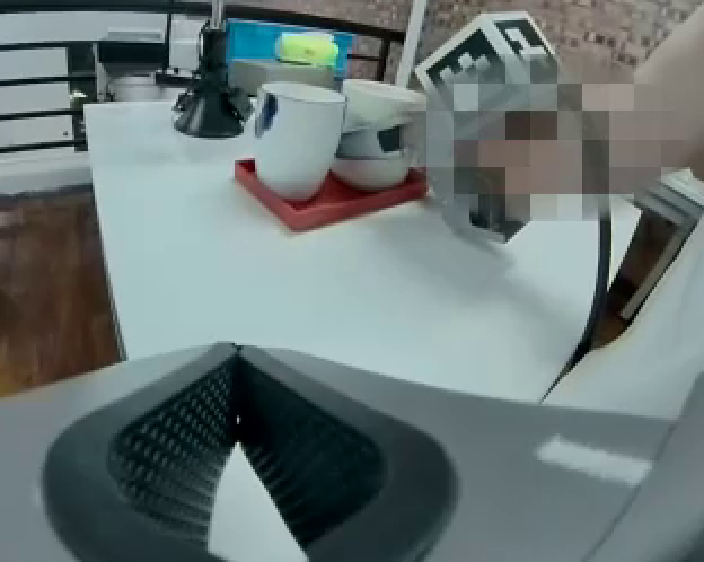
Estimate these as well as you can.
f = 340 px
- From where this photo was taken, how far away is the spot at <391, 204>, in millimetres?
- It's roughly 344 millimetres from the lens.
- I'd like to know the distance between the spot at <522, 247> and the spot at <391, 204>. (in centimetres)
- They're about 13.7 centimetres apart.
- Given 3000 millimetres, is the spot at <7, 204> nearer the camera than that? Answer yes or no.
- Yes.
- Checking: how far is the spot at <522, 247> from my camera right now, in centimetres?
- Maybe 34.8 centimetres.
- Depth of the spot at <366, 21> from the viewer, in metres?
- 2.483 metres, roughly.
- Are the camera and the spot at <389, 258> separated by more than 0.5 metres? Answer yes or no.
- No.
